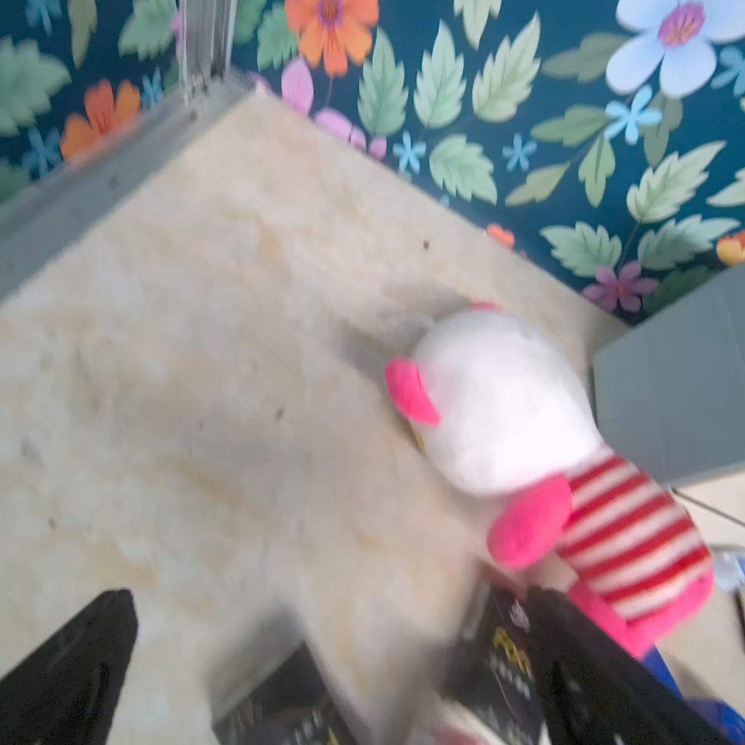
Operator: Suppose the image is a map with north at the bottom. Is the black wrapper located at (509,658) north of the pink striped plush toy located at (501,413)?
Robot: yes
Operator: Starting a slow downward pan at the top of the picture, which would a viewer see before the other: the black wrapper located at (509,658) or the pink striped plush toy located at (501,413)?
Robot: the pink striped plush toy
